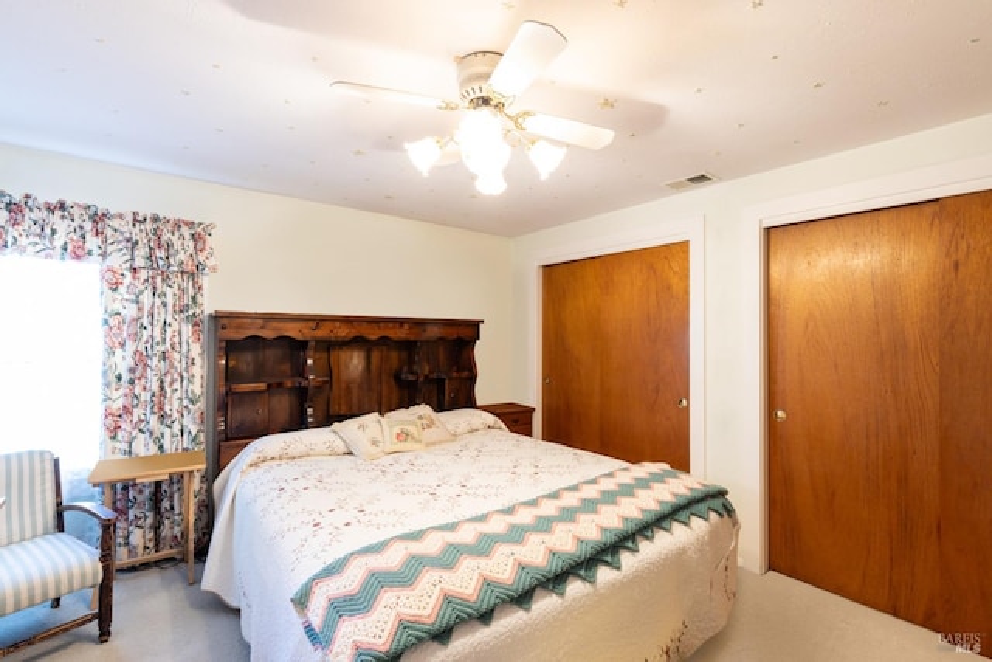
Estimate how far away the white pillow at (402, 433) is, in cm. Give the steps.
Endpoints: (383, 436), (422, 436)
Real span ≈ 25.1 cm
Span in the image = 422 − 383 = 39 px
Focal length ≈ 460 px
Distance = focal length × real span ÷ span in the image = 460 × 25.1 ÷ 39 = 296.1 cm
